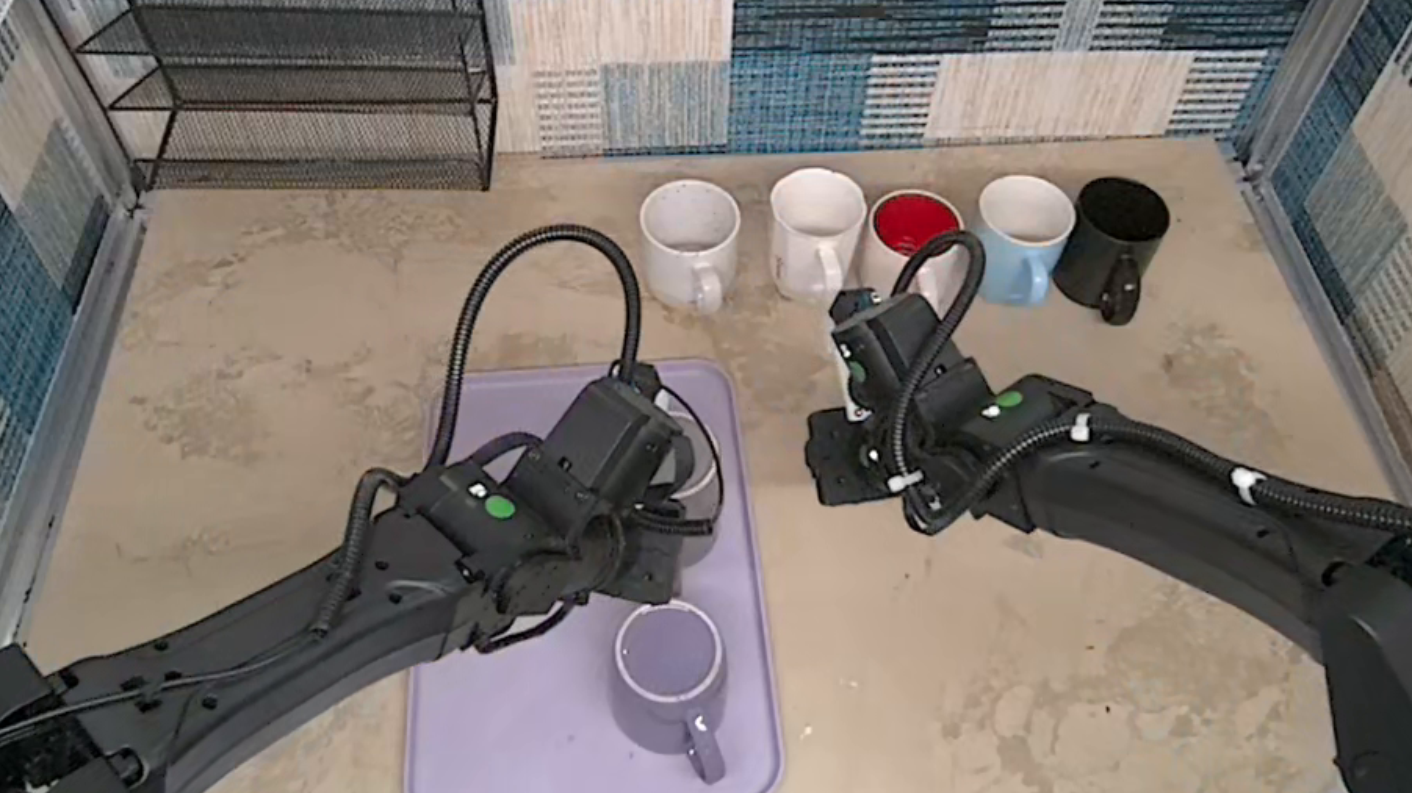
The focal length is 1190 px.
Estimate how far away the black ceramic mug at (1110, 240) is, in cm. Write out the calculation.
Real span: about 12.0 cm
Edges: (1087, 302), (1134, 179)
Span in the image = sqrt((1134 - 1087)^2 + (302 - 179)^2) = 132 px
Distance = focal length * real span / span in the image = 1190 * 12.0 / 132 = 108.2 cm
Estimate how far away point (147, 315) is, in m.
1.12
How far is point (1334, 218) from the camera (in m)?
1.16
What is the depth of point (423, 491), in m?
0.59
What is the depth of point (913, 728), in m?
0.87
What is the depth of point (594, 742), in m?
0.86
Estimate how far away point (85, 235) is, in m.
1.21
